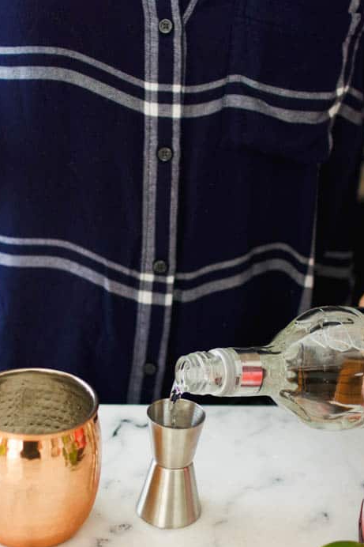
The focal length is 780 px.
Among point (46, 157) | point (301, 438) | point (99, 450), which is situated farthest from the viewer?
point (46, 157)

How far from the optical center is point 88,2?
933mm

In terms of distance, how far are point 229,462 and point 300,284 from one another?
1.26 feet

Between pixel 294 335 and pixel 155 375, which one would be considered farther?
pixel 155 375

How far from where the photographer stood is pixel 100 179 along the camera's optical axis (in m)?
1.00

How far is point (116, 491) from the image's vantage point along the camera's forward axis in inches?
29.6

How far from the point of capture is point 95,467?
0.66 meters

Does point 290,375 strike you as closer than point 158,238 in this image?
Yes

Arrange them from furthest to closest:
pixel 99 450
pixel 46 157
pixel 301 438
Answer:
1. pixel 46 157
2. pixel 301 438
3. pixel 99 450

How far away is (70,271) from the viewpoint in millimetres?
1044

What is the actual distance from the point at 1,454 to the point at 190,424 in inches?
6.9

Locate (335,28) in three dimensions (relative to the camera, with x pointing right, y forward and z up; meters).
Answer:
(0.20, 1.01, 0.32)

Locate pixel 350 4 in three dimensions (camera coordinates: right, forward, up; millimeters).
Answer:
(219, 1011, 348)

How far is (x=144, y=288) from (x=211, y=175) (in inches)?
6.8

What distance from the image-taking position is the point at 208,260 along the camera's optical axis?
3.49 feet

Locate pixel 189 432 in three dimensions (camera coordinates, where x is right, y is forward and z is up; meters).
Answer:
(0.01, 0.68, -0.14)

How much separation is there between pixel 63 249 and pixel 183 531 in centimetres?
46

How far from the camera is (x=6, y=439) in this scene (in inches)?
24.2

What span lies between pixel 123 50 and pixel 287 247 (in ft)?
1.17

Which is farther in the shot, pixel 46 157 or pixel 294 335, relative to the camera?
pixel 46 157

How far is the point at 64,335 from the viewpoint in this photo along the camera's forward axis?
1076 millimetres

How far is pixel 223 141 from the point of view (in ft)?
3.33

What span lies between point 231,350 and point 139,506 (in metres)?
0.17
